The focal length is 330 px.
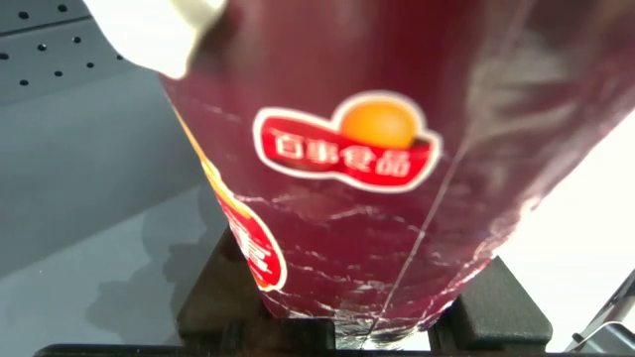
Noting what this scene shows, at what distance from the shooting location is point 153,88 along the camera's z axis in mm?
294

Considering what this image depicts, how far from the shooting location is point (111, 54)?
0.282 metres
